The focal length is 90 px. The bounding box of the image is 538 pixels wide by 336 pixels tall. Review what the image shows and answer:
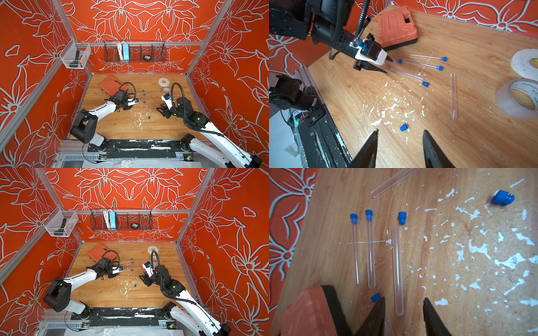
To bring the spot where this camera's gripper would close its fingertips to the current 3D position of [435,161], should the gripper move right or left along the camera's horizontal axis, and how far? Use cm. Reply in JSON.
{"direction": "right", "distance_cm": 2.3}

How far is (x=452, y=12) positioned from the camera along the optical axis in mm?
518

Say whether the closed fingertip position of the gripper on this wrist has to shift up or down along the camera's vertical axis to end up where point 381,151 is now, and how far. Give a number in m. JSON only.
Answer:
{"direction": "down", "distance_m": 0.141}

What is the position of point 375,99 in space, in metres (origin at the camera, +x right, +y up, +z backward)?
(-0.096, -0.063, -0.364)

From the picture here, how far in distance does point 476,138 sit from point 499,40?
0.389 meters

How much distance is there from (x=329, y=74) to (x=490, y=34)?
2.557 ft

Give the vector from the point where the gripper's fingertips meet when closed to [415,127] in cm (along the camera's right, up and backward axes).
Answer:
(4.3, -7.9, -19.4)

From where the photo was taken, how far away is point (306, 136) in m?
0.344

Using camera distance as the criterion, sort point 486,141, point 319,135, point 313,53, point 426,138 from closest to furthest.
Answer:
point 426,138 < point 486,141 < point 319,135 < point 313,53

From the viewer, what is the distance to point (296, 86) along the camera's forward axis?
33.2 cm

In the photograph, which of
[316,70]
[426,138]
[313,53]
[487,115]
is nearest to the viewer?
[426,138]

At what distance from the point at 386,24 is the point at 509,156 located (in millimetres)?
625

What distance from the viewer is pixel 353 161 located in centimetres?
6.1

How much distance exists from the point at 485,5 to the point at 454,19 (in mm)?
125

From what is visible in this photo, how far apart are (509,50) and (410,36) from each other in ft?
1.246

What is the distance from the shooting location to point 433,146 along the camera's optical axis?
71mm

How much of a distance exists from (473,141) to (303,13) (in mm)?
481

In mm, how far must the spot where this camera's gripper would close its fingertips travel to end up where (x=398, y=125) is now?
221

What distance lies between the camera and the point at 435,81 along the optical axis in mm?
350

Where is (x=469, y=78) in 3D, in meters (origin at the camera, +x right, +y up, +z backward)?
(0.240, 0.009, -0.329)

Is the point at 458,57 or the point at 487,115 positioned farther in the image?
the point at 458,57

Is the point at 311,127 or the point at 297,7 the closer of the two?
the point at 297,7

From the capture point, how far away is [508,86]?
249 millimetres

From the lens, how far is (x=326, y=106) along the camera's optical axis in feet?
1.299

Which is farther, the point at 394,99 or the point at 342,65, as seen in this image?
the point at 342,65

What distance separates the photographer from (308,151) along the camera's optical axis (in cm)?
31.7

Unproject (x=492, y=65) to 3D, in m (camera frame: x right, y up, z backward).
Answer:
(0.329, 0.055, -0.336)
